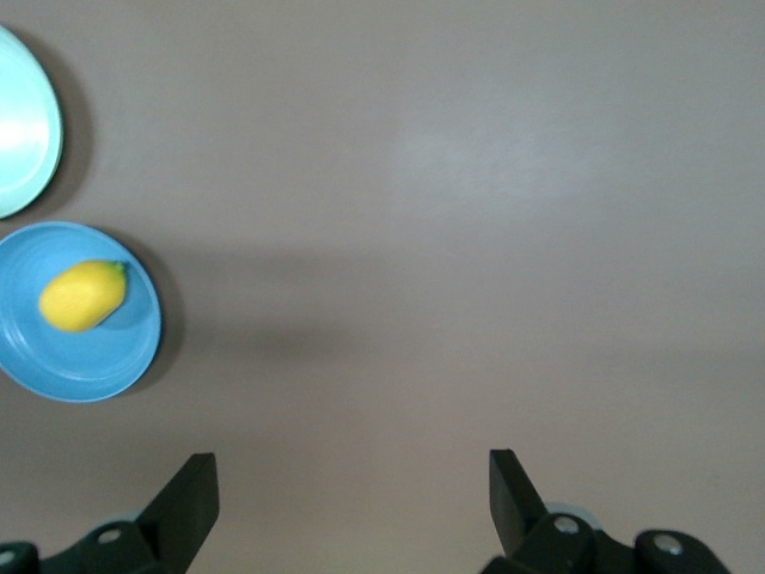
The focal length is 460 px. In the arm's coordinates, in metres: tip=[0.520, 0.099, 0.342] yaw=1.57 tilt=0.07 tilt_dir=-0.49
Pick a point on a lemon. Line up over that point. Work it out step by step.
Lemon: pixel (86, 293)
Where the gripper would land: (383, 287)
Error right in the picture ≈ -0.288 m
Error up in the picture ≈ 0.006 m
Picture right, in the arm's axes = (cos(yaw), sin(yaw)) = (cos(1.57), sin(1.57)) = (0.001, 1.000)
Picture up, in the arm's axes = (-sin(yaw), cos(yaw)) = (-1.000, 0.001)
Move = error right * picture right + error up * picture up = -0.288 * (0.001, 1.000) + 0.006 * (-1.000, 0.001) = (-0.006, -0.288) m
Goal = tip + move = (0.520, 0.099) + (-0.006, -0.288) = (0.514, -0.189) m
Distance to move = sqrt((-0.006)^2 + (-0.288)^2) = 0.288 m
Lined up already (within 0.02 m)? 0.288 >= 0.02, so no
